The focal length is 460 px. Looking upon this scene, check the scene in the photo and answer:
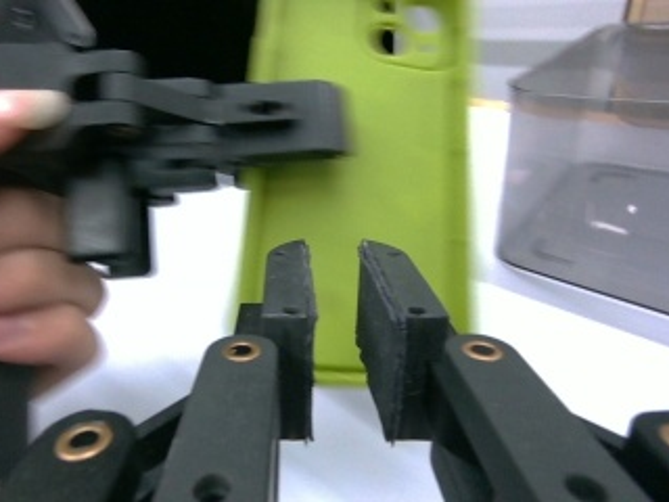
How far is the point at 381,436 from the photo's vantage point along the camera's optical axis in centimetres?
18.2

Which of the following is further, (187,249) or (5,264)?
(187,249)

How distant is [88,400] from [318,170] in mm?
158

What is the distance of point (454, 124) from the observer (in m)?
0.166

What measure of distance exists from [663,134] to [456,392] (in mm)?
181

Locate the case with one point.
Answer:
[354,157]

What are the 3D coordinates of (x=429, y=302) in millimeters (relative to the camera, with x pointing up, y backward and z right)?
(-9, -78, 16)

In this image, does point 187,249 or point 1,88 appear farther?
point 187,249

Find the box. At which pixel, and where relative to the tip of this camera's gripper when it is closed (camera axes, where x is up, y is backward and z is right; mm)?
(626, 210), offset (27, -102, 131)

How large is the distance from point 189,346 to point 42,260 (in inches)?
4.79

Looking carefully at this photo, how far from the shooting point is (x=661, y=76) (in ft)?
1.047

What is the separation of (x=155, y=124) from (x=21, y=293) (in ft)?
0.195

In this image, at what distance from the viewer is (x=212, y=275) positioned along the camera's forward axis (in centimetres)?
28.5

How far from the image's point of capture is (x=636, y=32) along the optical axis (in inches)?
12.41

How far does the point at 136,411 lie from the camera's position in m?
0.198

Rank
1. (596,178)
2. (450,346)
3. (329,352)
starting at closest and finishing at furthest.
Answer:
(450,346)
(329,352)
(596,178)

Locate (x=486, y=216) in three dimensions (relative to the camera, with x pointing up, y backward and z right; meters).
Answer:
(0.023, -0.317, 0.101)

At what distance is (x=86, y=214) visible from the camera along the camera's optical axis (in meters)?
0.114

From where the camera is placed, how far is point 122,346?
0.235m
